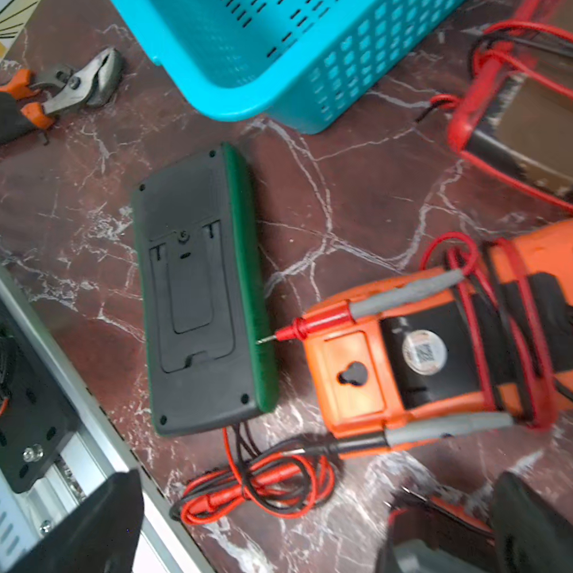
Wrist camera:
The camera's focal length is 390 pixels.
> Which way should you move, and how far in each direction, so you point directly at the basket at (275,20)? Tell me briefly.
The offset is 29 millimetres left and 115 millimetres up.
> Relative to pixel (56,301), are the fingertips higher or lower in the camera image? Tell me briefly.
The fingertips are lower in the camera image.
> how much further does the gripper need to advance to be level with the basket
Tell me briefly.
280 millimetres in the pointing direction.
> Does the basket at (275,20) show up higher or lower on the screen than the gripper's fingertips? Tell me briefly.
The basket at (275,20) is higher in the shot.
